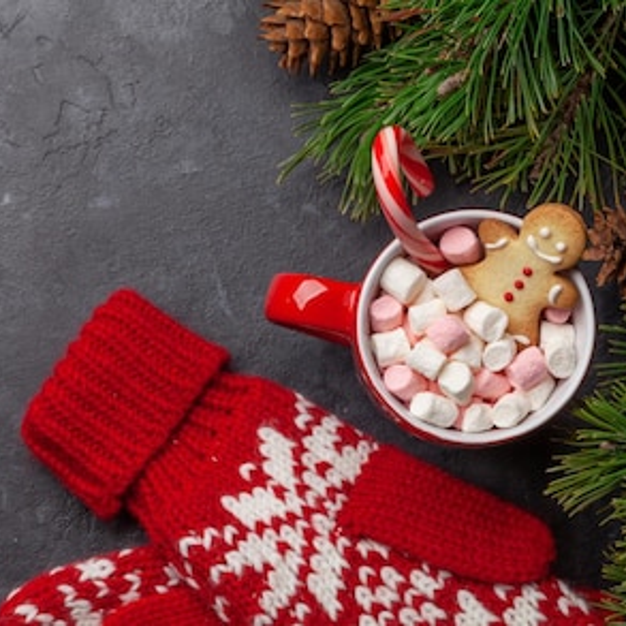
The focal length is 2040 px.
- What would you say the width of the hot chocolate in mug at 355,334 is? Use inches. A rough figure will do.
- The hot chocolate in mug at 355,334 is approximately 3 inches in width.
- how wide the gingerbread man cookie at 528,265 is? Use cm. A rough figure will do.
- The physical width of the gingerbread man cookie at 528,265 comes out to 5 centimetres.
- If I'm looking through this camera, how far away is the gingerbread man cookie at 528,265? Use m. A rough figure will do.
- The depth of the gingerbread man cookie at 528,265 is 0.79 metres.
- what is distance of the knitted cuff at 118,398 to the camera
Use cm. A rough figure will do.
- In this image, the depth of the knitted cuff at 118,398 is roughly 85 centimetres.
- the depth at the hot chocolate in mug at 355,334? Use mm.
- The hot chocolate in mug at 355,334 sits 803 millimetres from the camera.
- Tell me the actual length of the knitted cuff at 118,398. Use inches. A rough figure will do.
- Tip to tip, the knitted cuff at 118,398 measures about 3 inches.
